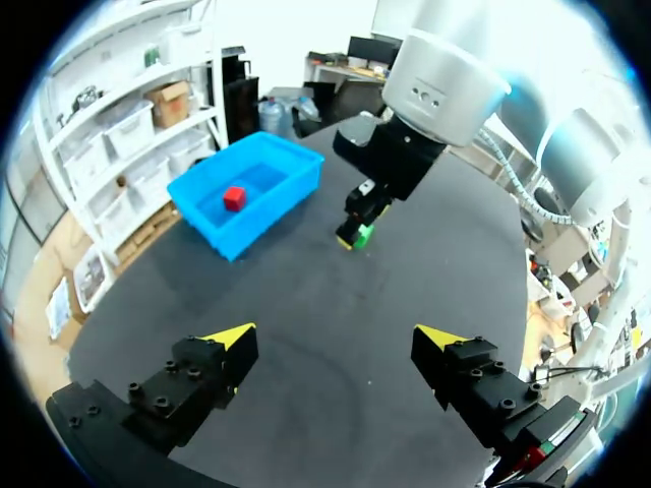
Need depth of the surface at (403, 320) from the camera. No need to be exact. Reply in plain English.
Roughly 28 cm.
depth of the surface at (189, 200)
No need to be exact. Reply in plain English.
31 cm from the camera.
How far does the surface at (267, 308) lie from the point of view of this shot? No need to be exact. Reply in plain English.
Depth: 26 cm.
does the camera sit more than 30 cm from the surface at (354, 180)
Yes
What depth would a depth sensor at the camera report for the surface at (181, 245)? No need to be exact. Reply in plain English.
Estimated at 28 cm.
